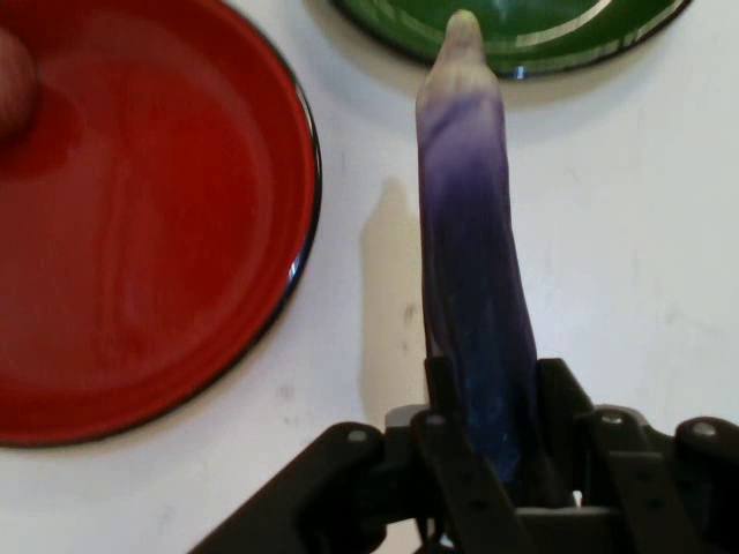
Compute the depth of point (268, 292) in camera coordinates. [millimetres] Leave out the unit.
340
Please report the distance between the lens and point (14, 358). [millimetres] Leave out the unit.
346
How far back from the lens is point (74, 274), in millimetres? Leave out the unit.
355
